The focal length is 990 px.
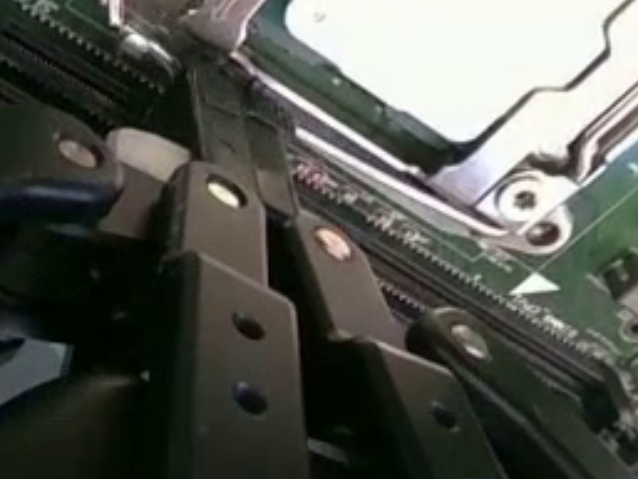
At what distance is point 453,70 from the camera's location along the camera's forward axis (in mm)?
150

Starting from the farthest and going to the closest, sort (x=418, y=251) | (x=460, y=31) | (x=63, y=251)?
1. (x=418, y=251)
2. (x=460, y=31)
3. (x=63, y=251)

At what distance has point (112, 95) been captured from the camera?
151mm

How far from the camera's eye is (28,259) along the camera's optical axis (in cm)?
10.3

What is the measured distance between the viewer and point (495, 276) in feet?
0.609

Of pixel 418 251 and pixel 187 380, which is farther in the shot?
pixel 418 251

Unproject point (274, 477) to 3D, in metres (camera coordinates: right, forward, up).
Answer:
(-0.004, 0.077, -0.018)

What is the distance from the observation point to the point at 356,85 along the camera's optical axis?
0.156 meters

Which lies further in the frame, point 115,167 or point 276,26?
point 276,26

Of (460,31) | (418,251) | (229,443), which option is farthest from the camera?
(418,251)

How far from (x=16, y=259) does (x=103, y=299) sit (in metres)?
0.013

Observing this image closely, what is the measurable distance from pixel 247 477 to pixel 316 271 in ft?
0.153

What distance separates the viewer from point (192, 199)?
11.2 cm

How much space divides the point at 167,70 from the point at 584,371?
9.8cm

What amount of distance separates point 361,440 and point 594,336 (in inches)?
4.39

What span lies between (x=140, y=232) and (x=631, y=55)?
0.269 feet

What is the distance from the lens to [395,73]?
149 mm

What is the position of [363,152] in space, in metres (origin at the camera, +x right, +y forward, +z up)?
(0.007, 0.164, 0.014)

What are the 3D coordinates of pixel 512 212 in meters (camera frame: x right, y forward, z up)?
(0.031, 0.168, 0.005)

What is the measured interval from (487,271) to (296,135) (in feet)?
0.153

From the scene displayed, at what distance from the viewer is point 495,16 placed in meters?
0.145

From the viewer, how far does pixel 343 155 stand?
0.164m
